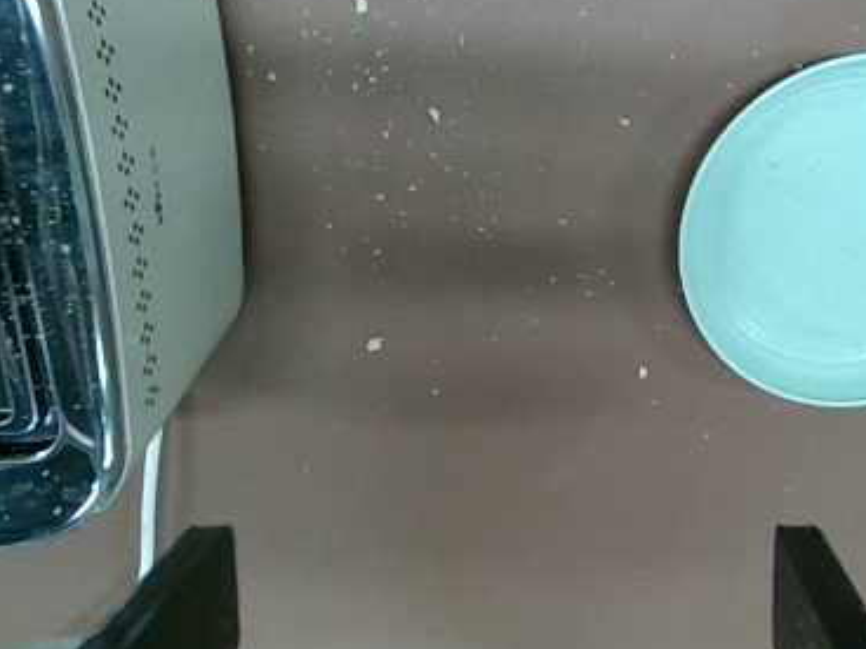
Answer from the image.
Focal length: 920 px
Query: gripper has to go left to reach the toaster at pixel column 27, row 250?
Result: Yes
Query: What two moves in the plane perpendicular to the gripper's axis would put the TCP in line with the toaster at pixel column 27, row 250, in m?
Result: You'd move 0.161m left and 0.035m up.
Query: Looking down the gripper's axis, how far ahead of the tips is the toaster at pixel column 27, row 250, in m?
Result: Close to 0.128m.
